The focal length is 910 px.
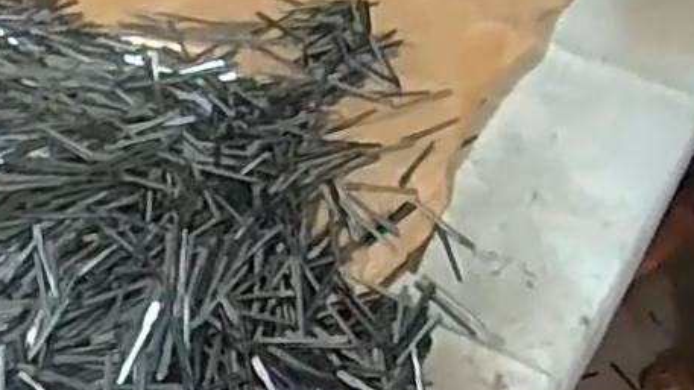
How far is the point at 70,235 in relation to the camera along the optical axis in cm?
65.0

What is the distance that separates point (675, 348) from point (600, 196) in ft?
2.702

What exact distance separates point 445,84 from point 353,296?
0.316 m

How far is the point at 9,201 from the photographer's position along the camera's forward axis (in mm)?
661

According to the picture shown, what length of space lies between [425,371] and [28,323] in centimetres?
29.4

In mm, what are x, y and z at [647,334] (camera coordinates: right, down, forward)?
(506, 241, 1610)

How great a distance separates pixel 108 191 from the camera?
2.332 feet

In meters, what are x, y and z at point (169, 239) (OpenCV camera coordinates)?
(-0.136, 0.034, 0.682)

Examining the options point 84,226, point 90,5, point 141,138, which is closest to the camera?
point 84,226

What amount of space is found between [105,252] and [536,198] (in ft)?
1.320

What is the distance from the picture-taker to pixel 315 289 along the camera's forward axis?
0.705m

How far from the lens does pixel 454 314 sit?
731 mm

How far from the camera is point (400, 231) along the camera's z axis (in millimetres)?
780

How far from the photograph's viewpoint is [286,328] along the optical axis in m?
0.671

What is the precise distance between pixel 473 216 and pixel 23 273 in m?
0.396

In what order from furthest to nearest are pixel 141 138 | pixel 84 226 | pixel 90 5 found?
1. pixel 90 5
2. pixel 141 138
3. pixel 84 226

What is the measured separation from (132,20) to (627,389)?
97.9 centimetres

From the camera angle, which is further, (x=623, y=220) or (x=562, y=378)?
(x=623, y=220)

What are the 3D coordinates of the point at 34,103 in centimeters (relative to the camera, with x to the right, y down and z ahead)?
(-27.0, -7.9, 76.6)

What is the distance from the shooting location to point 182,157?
30.36 inches

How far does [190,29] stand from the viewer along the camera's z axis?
0.982 meters

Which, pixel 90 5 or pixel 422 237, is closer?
pixel 422 237
